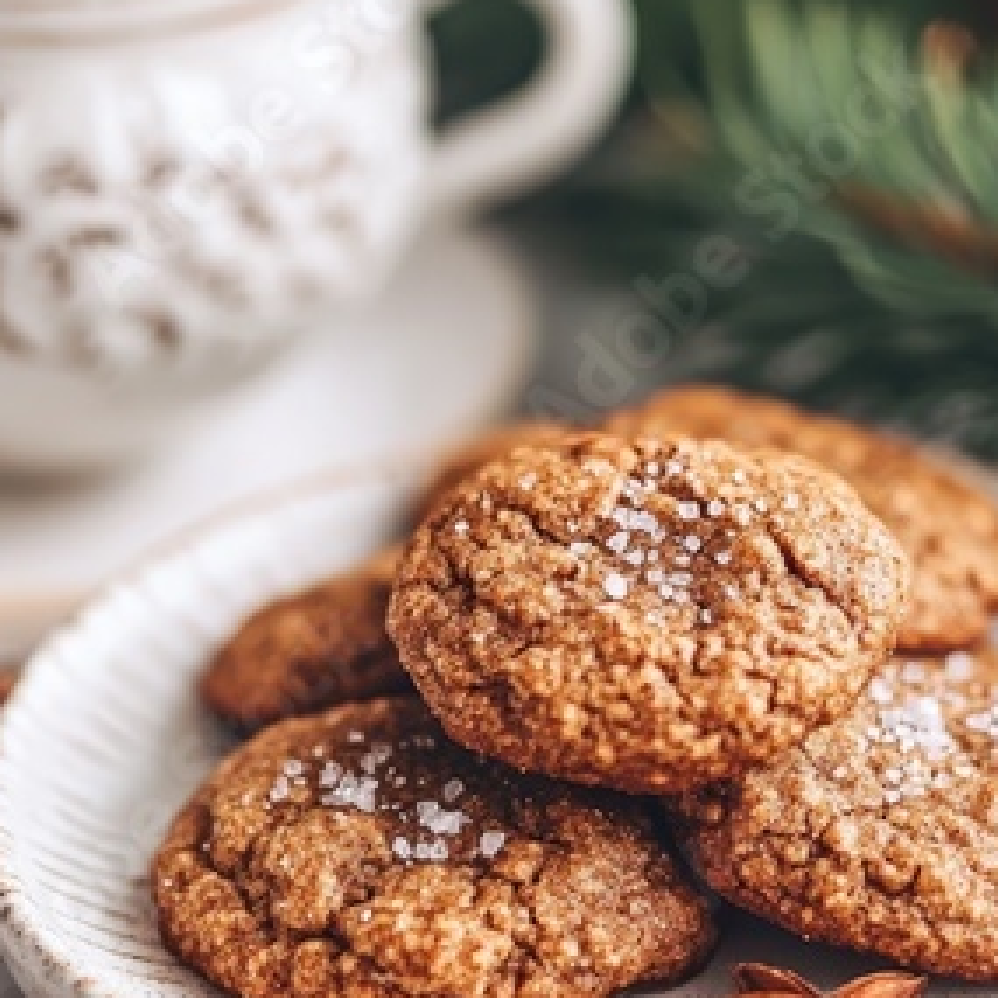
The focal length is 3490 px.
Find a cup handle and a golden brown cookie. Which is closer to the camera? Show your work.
Cup handle: pixel (569, 19), depth ~ 56.1 cm
Golden brown cookie: pixel (418, 887), depth ~ 40.1 cm
Depths: 40.1 < 56.1
Closer: golden brown cookie
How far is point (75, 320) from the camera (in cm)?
50.5
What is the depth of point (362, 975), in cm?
39.4
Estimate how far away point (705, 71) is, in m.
0.593
